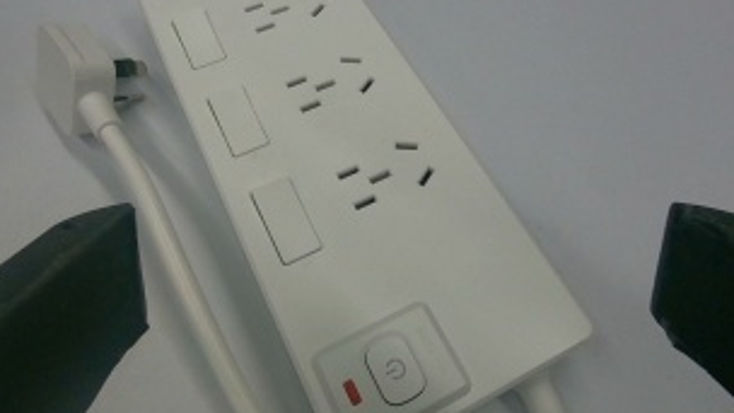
In a pixel editor, which arrow, left or right, would you hold to drag a marker placed on the power button at (392, 363) over to the plug? Return JSON.
Answer: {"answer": "left"}
If air were blown at the plug from the photo's middle outward, which way would the plug be pushed, left or right? Return JSON.
Answer: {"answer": "left"}
In pixel coordinates where y counts downward from the top row, which of the power button at (392, 363) or the plug has the larger y value? Return JSON.
Answer: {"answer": "the power button"}
